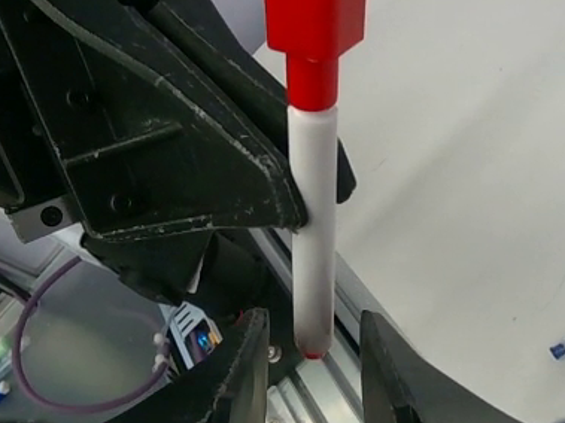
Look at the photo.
- Given 20 cm, is the spot at <155, 407> nearer the camera than that?
- yes
- Is the spot at <30, 64> at less than 20 cm from the camera?
- yes
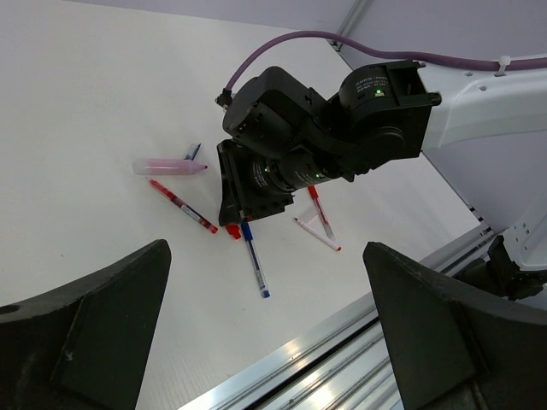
- Given 10 cm, is the spot at <482, 373> nearer the camera than that?
- yes
- Is the spot at <489, 208> at less than 42 cm from the camera?
- no
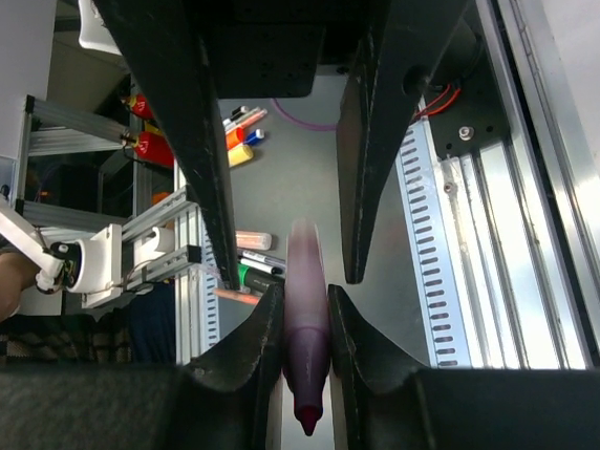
- Given 30 cm, is the spot at <245, 47> nearer the camera than that?
- yes
- Is the spot at <142, 40> at less than 6 cm from the camera?
- no
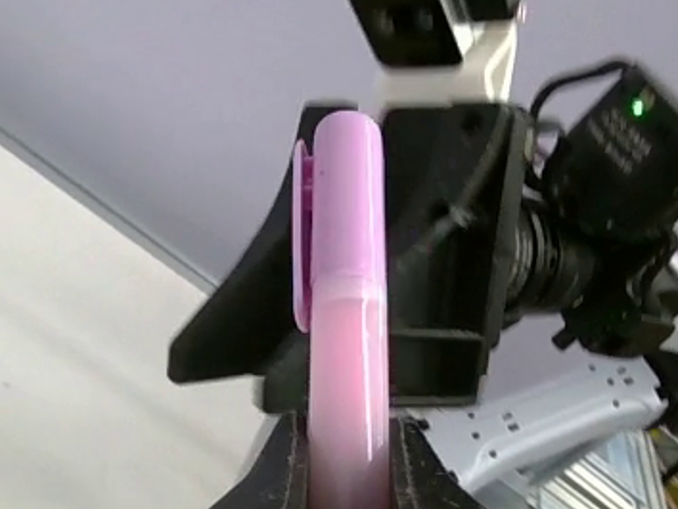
- Given 170 cm, is the spot at <644, 488> nearer the camera than that?
- yes
- Is the spot at <521, 341> at less than 160 cm from the camera?
- yes
